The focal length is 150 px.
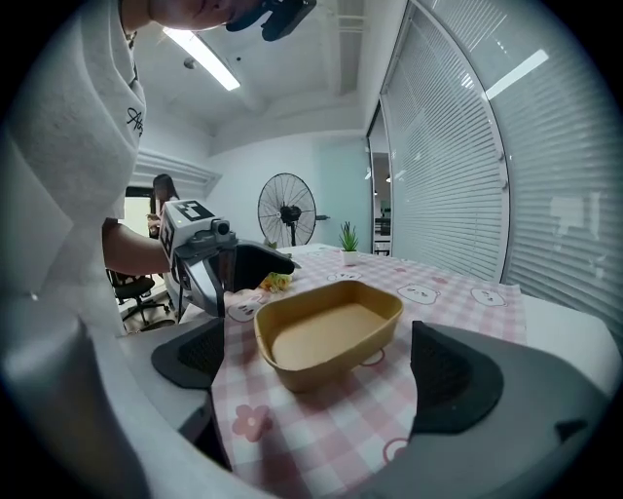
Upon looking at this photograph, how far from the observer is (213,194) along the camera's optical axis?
2.598m

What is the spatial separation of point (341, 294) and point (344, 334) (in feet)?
0.236

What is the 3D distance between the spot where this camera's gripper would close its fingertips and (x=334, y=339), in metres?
0.093

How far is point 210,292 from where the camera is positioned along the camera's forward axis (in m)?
0.119

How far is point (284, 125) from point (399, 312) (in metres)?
3.118

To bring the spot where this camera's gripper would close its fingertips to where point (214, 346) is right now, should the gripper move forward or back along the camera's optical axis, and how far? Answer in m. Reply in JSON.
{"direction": "back", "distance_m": 0.028}

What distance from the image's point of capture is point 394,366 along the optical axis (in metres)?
0.118

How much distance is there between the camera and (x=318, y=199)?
2.283 m

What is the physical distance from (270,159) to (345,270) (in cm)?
262.9

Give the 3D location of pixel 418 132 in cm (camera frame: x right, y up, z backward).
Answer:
(71.5, 80.1, -70.9)

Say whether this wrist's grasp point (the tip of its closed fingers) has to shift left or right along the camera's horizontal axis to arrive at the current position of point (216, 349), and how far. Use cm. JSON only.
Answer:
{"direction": "left", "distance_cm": 6.0}

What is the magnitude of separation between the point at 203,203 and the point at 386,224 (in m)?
3.679

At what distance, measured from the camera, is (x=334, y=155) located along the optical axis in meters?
2.109

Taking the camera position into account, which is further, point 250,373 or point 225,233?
point 225,233

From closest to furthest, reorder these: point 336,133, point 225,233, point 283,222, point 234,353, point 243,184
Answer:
point 234,353, point 225,233, point 283,222, point 336,133, point 243,184

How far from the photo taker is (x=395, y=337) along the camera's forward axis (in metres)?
0.159

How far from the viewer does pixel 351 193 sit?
217.2 centimetres

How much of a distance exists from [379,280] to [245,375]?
12.88 inches

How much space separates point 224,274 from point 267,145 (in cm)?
287.6

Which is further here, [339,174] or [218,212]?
[218,212]

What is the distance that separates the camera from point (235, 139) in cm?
233.5

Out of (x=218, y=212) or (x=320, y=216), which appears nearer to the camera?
(x=320, y=216)

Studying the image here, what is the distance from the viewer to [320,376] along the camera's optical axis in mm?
101

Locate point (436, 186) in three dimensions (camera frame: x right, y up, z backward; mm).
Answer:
(705, 361, -654)

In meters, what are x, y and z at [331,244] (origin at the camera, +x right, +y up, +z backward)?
(0.307, 0.097, -2.395)

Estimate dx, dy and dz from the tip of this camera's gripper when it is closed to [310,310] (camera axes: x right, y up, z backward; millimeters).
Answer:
(3, -39, -108)

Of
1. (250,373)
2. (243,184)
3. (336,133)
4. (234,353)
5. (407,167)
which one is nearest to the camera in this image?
(250,373)
